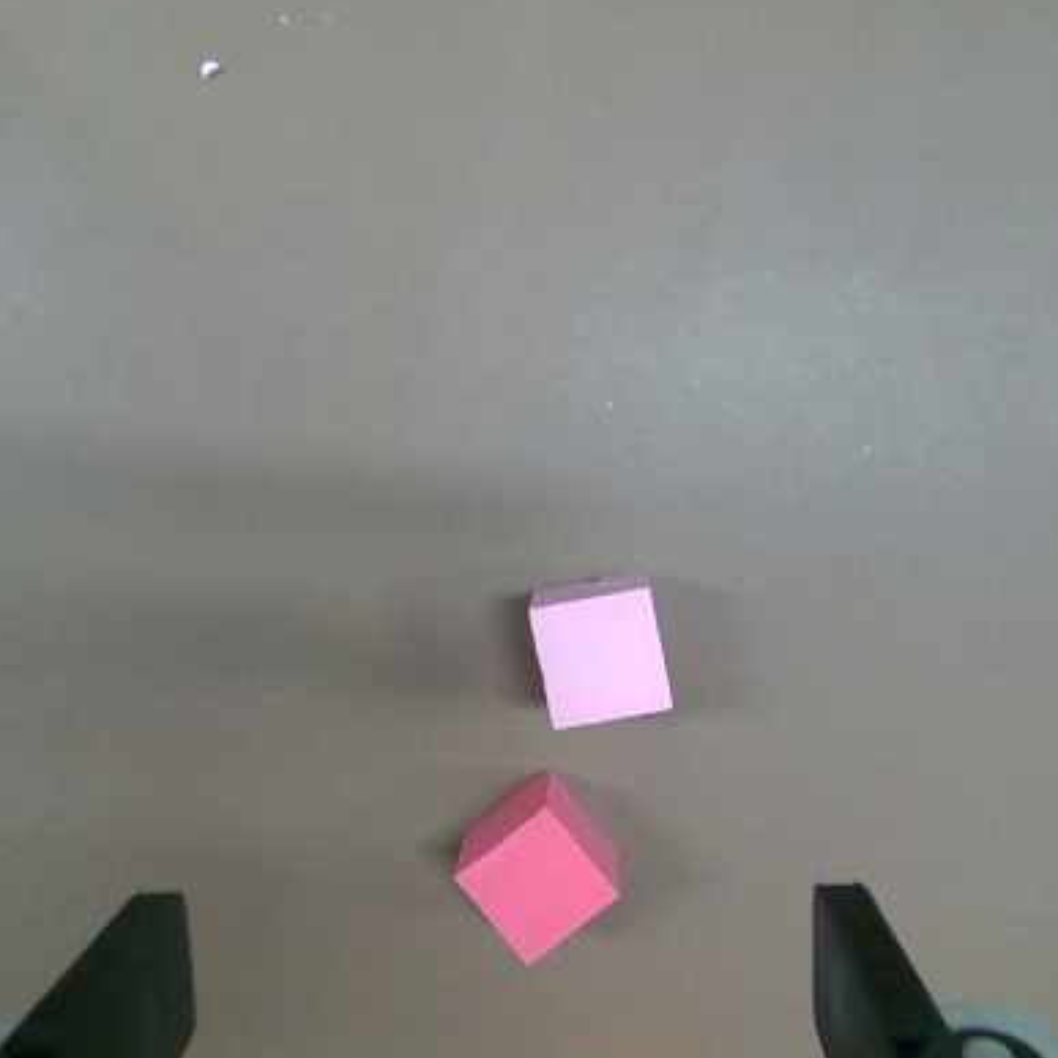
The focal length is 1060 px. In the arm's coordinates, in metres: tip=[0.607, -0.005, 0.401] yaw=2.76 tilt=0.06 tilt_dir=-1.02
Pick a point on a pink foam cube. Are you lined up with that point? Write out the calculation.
Pink foam cube: at (597, 632)
Where the gripper would land: (582, 565)
Gap right in the image ≈ 0.009 m
Gap up in the image ≈ -0.025 m
Image right, in the arm's axes = (cos(yaw), sin(yaw)) = (cos(2.76), sin(2.76)) = (-0.928, 0.372)
Image up, in the arm's axes = (-sin(yaw), cos(yaw)) = (-0.372, -0.928)
Move = gap right × image right + gap up × image up = 0.009 × (-0.928, 0.372) + (-0.025) × (-0.372, -0.928) = (0.001, 0.027) m
Goal = tip + move = (0.607, -0.005) + (0.001, 0.027) = (0.608, 0.022) m
Length of the move = √(0.001² + 0.027²) = 0.027 m
Lined up (within 0.02 m)? 0.027 ≥ 0.02, so no
